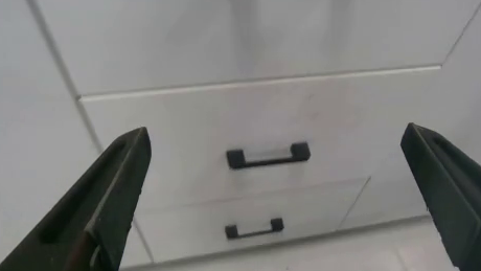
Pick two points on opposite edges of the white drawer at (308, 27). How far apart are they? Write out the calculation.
True size ≈ 38.3 cm
Opposite edges: (49, 27), (463, 27)
Size in the image = 463 - 49 = 414 px
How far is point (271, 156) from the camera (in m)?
0.460
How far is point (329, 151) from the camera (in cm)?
48.0
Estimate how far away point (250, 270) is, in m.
0.775
